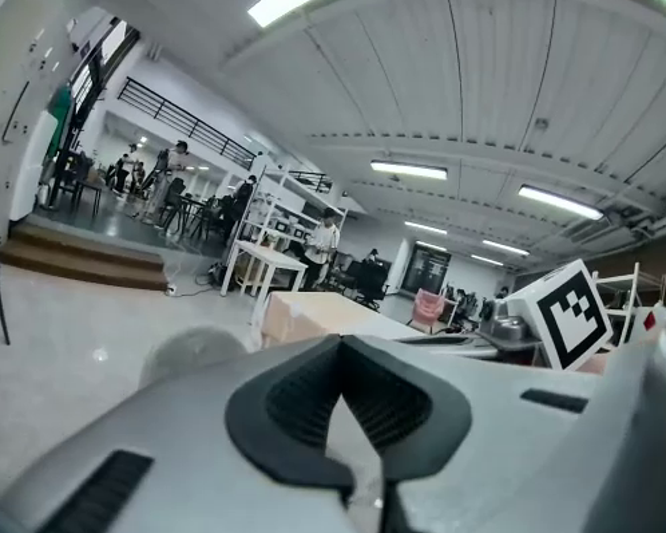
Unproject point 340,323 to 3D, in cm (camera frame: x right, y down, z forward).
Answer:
(3.0, 24.3, 85.7)

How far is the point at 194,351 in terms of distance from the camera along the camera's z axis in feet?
1.365

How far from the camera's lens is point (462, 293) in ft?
17.319

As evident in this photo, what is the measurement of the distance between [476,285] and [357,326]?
596.7 centimetres

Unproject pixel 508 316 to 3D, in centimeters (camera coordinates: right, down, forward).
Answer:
(14.4, 4.6, 13.6)

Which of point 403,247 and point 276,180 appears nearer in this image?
point 276,180

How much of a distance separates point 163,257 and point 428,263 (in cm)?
584.1

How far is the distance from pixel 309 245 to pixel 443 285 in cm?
425.9

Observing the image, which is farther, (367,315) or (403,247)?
(403,247)

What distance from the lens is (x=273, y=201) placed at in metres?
2.669

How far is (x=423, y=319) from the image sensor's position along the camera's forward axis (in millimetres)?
4045

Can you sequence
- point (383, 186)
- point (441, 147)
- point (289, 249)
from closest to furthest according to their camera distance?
point (441, 147)
point (289, 249)
point (383, 186)

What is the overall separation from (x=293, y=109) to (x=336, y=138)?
2.767ft

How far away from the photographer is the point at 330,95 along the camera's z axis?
1.987m

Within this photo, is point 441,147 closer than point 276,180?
Yes

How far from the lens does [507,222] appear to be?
128.12 inches

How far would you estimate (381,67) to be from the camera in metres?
1.346

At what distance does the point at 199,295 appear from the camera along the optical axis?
219.5cm

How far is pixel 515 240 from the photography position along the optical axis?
13.599 feet

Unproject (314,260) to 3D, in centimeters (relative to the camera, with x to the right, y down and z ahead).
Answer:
(-27.1, -8.8, 302.0)

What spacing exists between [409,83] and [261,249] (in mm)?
2486

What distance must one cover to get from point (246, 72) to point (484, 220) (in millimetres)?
5255

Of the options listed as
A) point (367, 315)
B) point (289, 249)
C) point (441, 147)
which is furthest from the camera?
point (289, 249)
